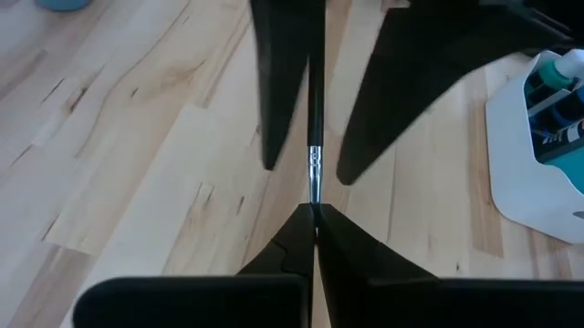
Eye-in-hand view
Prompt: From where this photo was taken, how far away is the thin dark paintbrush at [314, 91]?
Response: approx. 109 mm

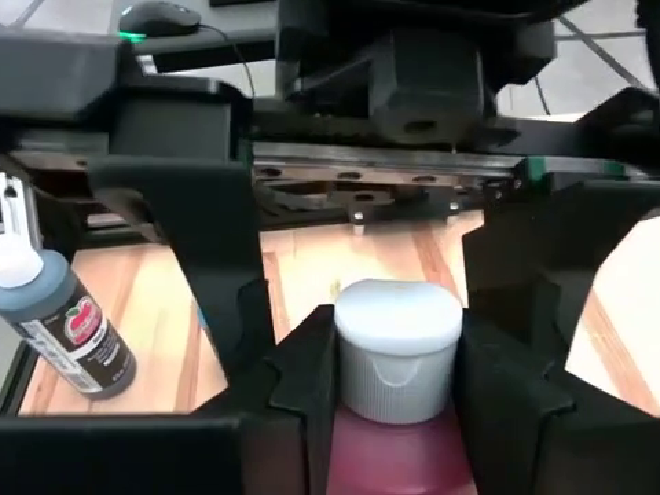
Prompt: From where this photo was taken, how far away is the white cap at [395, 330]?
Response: approx. 86 mm

